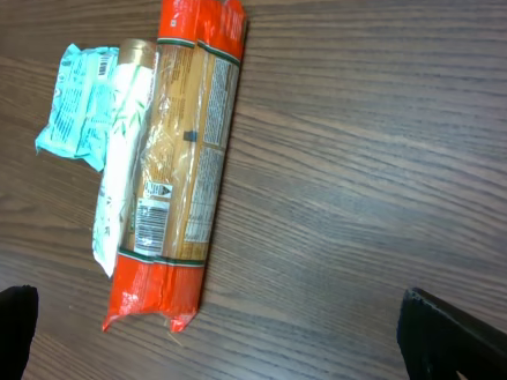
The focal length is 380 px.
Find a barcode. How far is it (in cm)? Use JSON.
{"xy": [153, 210], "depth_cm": 30.4}
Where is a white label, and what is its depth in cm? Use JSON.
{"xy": [211, 156], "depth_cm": 32.6}
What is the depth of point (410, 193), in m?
0.286
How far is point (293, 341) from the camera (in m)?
0.304
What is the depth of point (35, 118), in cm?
44.4
